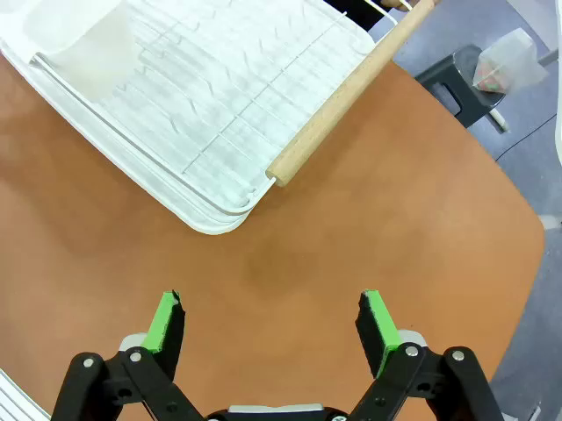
What's the distance from my viewpoint to point (370, 262)? Use meters.
Answer:
about 0.313 metres
Tell me the distance from the viewpoint to point (185, 69). Use meters.
Answer:
about 0.311 metres
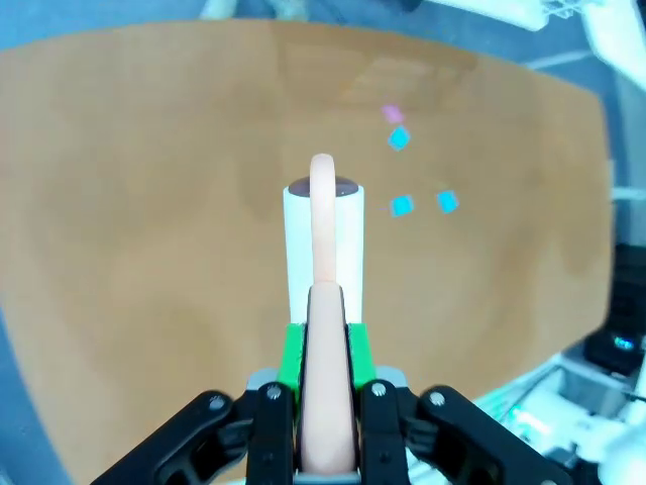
What's the distance from my viewpoint to the table at (142, 212)? Use meters.
Answer:
about 0.350 metres
Tell me the distance from the viewpoint to point (169, 134). Use meters.
Answer:
about 0.351 metres
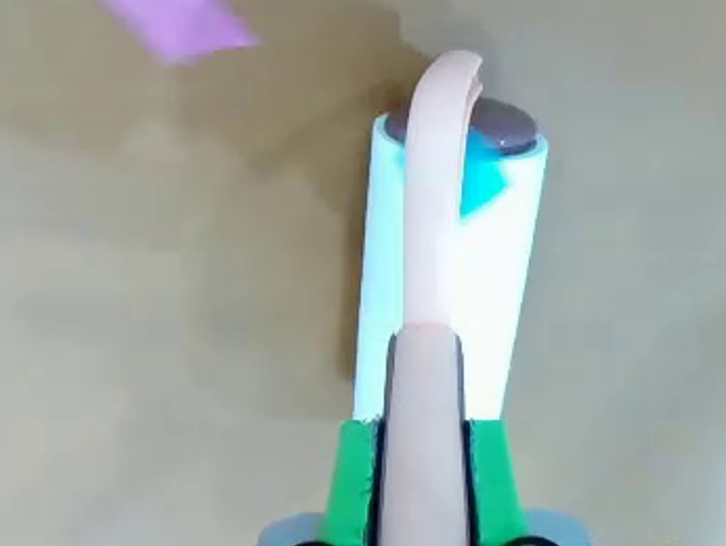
What's the distance from my viewpoint to the pink scrap at (175, 15)? Use meters.
Answer:
about 0.170 metres
Tell me the distance from the viewpoint to the teal scrap at (485, 185). Use meters.
Answer:
about 0.179 metres
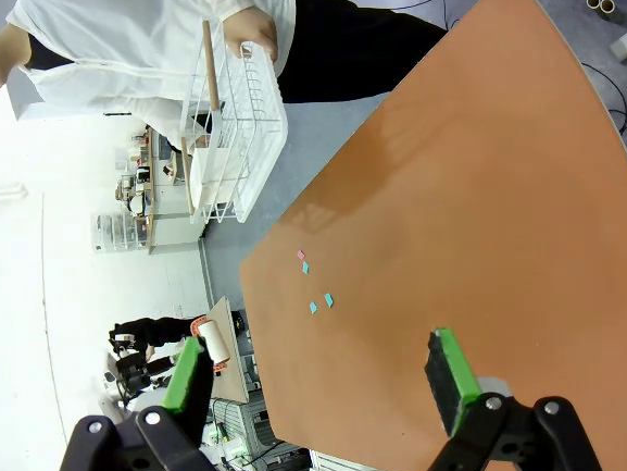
What's the distance from my viewpoint to the table at (487, 188)? Use meters.
Answer:
about 0.435 metres
Tell me the distance from the viewpoint to point (345, 434). Use meters.
Answer:
about 0.759 metres
